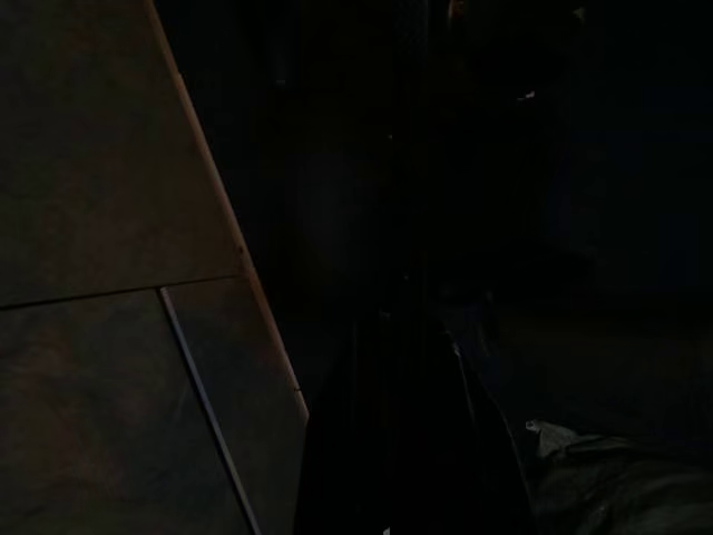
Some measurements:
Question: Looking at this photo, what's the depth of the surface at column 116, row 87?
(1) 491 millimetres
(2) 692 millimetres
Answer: (1) 491 millimetres

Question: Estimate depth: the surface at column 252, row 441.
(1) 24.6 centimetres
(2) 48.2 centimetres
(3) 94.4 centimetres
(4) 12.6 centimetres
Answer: (2) 48.2 centimetres

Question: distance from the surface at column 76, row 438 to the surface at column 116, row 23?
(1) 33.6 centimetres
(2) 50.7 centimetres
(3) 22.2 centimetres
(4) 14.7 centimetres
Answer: (2) 50.7 centimetres

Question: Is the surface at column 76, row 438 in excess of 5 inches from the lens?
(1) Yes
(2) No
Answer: (1) Yes

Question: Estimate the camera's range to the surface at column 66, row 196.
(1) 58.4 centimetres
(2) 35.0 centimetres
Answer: (2) 35.0 centimetres

